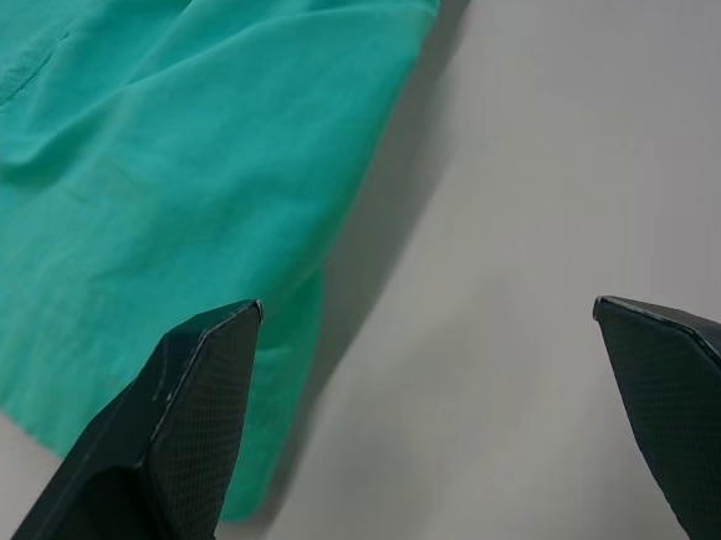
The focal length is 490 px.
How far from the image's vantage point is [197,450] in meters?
0.069

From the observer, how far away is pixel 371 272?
158 mm

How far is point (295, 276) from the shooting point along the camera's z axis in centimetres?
13.2

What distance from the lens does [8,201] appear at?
0.565 ft

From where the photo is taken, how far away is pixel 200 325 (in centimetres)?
7.9

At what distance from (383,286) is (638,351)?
0.083m

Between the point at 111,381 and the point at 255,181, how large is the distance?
6.7cm

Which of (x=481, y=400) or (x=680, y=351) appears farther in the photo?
(x=481, y=400)

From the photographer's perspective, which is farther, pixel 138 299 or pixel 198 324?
pixel 138 299

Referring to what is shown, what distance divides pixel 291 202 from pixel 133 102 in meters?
0.065

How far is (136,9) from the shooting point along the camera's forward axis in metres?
0.186

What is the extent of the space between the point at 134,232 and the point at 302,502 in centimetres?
9.0

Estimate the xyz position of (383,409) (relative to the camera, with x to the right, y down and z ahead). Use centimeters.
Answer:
(0.7, 4.1, 14.3)

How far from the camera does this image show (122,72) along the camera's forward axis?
17.6 cm

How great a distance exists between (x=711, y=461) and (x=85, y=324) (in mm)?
147

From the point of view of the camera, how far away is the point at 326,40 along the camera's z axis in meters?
0.143

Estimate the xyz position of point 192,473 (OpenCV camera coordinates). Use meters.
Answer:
(-0.023, 0.028, 0.067)

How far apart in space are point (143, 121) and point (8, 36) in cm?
10.0

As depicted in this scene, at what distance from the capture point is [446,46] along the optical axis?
17.6 centimetres

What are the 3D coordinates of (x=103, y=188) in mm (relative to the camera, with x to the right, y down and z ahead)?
(-77, -25, 148)
